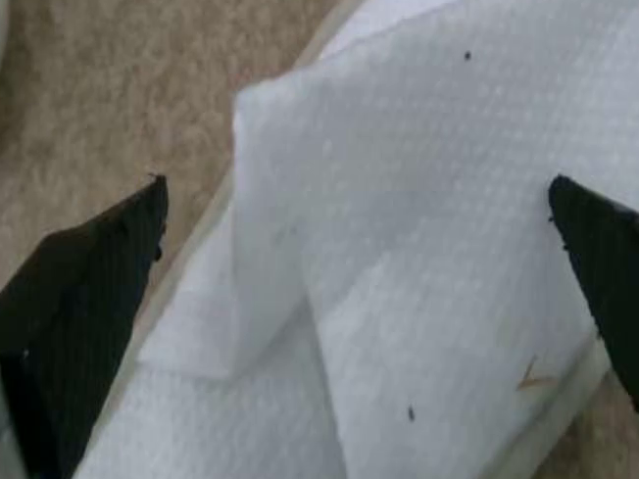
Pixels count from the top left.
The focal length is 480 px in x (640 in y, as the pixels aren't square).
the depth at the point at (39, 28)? 7.6 inches.
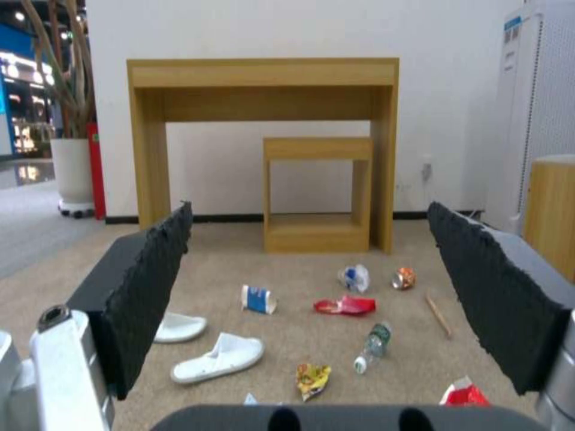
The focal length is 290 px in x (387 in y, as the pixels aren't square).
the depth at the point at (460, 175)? 86.1 inches.
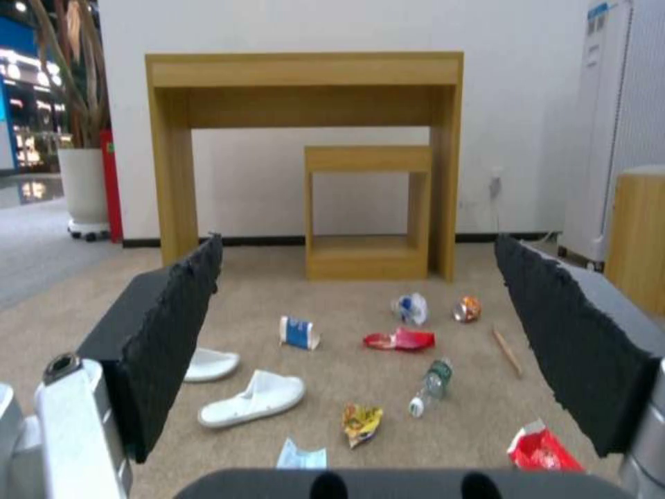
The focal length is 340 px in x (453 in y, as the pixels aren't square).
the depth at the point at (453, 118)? 57.7 inches.
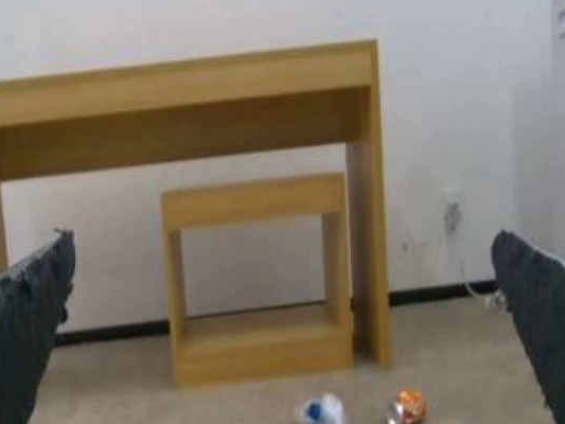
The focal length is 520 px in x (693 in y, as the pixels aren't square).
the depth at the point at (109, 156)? 73.1 inches.
